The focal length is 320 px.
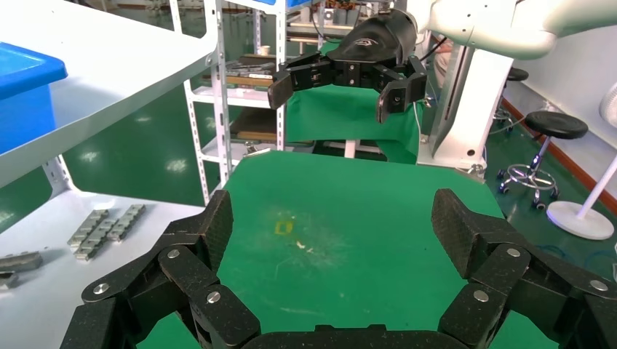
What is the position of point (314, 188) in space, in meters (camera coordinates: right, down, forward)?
(0.012, 0.023, 0.712)

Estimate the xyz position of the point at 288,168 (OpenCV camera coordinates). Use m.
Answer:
(-0.051, -0.025, 0.778)

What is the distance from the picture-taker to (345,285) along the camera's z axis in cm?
50.7

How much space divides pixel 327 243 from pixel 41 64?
460 mm

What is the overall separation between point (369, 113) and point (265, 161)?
0.808 metres

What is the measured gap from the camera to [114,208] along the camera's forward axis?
0.792 meters

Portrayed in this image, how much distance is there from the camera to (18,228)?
719mm

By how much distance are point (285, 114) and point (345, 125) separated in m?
0.284

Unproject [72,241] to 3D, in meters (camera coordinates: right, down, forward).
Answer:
(-0.512, 0.135, 0.678)

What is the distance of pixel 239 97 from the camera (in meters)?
1.583

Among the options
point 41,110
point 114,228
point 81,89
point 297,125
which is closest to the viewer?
point 41,110

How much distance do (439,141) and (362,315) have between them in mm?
2005

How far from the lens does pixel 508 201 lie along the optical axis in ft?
7.525

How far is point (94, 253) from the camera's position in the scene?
67.2cm

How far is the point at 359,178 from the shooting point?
75.5 centimetres

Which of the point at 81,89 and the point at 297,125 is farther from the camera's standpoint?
the point at 297,125

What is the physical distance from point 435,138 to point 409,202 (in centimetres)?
174.2

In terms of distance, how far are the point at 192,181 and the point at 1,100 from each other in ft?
6.941

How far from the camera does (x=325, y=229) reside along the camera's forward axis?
1.998 ft

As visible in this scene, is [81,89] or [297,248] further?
[297,248]

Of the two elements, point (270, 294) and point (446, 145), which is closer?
point (270, 294)

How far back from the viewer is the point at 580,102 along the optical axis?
2559 mm

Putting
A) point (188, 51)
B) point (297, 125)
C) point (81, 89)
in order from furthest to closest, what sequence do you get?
1. point (297, 125)
2. point (188, 51)
3. point (81, 89)
